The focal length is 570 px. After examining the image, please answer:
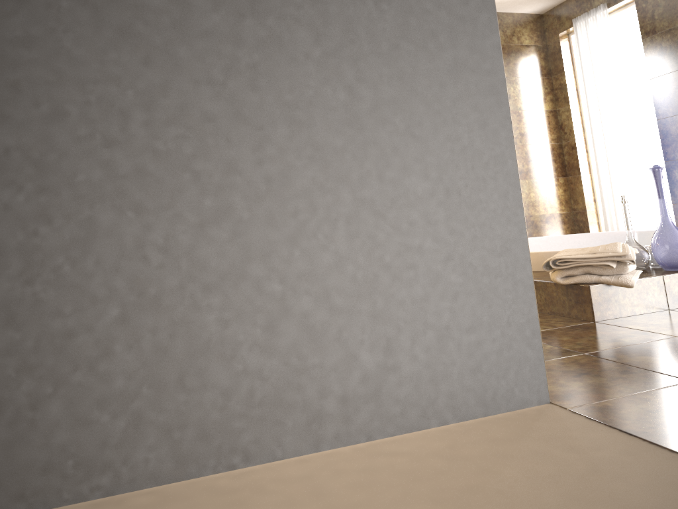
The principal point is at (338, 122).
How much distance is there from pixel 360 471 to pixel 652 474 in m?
0.44

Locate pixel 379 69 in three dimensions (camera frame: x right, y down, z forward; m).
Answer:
(0.09, -0.11, 1.22)

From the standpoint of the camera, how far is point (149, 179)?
103 centimetres

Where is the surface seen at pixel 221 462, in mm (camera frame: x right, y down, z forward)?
(-201, 580, 976)

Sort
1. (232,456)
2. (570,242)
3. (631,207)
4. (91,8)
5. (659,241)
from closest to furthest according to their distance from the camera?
(232,456) < (91,8) < (659,241) < (570,242) < (631,207)

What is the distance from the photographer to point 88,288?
3.17 ft

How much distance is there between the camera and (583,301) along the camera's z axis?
2.02m

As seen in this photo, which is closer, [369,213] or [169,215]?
[169,215]

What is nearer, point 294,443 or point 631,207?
point 294,443

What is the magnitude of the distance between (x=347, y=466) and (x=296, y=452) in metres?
0.11

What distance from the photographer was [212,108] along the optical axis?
3.58 ft

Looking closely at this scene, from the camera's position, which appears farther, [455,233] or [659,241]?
[659,241]

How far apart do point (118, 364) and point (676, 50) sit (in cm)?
497

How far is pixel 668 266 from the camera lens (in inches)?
86.6

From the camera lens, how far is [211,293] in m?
1.03

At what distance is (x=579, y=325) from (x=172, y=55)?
1.63 meters

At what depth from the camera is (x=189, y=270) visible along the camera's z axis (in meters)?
1.02

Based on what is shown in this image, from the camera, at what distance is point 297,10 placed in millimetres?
1186

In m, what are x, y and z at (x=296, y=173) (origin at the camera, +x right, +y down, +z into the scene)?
(-0.08, 0.10, 1.12)

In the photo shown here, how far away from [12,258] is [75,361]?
0.65 ft

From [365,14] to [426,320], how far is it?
645 mm

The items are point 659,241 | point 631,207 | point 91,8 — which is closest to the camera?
point 91,8

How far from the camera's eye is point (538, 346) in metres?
1.20
